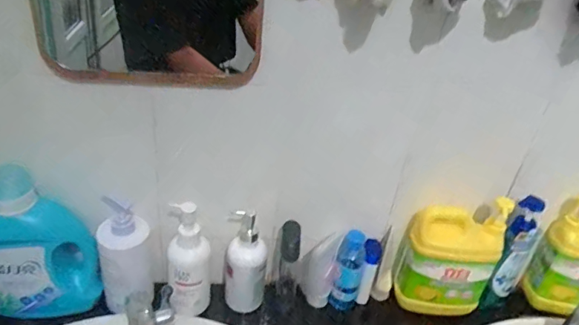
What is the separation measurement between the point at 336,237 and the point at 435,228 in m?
0.162

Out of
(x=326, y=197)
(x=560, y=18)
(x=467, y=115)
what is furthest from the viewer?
(x=326, y=197)

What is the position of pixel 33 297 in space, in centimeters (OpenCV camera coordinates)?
(-41.9, 22.2, 74.9)

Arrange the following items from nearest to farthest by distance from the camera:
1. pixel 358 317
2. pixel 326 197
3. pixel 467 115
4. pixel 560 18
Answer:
1. pixel 560 18
2. pixel 467 115
3. pixel 326 197
4. pixel 358 317

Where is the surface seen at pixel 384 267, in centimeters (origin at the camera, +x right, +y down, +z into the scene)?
(17.3, 19.1, 86.1)

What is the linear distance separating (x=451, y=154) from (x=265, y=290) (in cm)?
39.7

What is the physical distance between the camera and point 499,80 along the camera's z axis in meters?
0.697

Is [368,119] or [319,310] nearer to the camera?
[368,119]

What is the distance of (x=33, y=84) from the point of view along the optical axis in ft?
1.996

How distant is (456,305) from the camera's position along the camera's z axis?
0.847m

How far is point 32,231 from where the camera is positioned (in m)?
0.714

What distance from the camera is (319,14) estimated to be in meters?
0.623

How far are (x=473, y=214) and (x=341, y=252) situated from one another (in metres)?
0.242

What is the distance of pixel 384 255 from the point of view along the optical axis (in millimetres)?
850

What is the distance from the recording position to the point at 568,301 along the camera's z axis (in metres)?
0.865

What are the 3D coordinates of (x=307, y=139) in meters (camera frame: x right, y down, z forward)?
(0.029, -0.038, 0.753)

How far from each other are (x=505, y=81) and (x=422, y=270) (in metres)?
0.334

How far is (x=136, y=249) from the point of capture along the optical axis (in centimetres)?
73.0

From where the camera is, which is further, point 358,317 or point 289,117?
point 358,317

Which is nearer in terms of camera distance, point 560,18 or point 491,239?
point 560,18

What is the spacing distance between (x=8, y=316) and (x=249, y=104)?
53.3 cm

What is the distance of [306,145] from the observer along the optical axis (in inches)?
29.94

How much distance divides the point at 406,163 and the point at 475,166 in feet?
0.386
